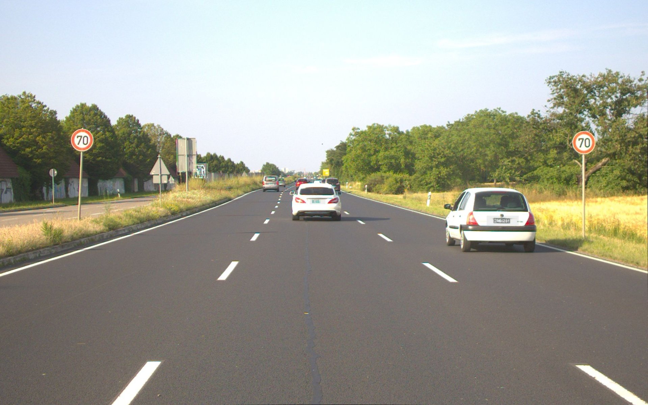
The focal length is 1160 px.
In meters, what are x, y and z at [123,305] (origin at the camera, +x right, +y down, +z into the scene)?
(-2.43, 1.31, 14.18)

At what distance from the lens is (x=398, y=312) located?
13.5 metres

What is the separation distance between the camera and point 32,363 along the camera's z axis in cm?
969

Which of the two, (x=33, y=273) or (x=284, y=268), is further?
(x=284, y=268)

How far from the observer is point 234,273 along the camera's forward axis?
61.7 ft

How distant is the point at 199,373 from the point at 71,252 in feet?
50.6

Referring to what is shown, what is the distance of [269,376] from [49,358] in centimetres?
219

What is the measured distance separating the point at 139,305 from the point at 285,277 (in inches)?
175

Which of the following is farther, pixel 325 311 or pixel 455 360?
pixel 325 311

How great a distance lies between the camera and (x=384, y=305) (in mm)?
14354

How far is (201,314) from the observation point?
13139 millimetres

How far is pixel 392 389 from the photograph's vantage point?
28.2ft

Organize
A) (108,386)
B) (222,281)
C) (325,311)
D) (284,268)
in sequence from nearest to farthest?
(108,386), (325,311), (222,281), (284,268)

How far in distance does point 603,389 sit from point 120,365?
3883mm

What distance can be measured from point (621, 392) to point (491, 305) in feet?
18.3

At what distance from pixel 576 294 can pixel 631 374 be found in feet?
21.7

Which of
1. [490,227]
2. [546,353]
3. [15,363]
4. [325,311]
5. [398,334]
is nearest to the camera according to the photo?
[15,363]

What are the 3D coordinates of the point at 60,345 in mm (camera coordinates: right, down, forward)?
(-2434, 1358, 10771)

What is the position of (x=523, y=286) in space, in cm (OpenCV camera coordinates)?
(300, 130, 1721)

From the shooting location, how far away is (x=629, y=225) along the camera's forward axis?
1398 inches

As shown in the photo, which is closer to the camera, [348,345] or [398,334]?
[348,345]

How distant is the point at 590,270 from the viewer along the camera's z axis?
790 inches

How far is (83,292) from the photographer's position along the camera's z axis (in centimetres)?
1586
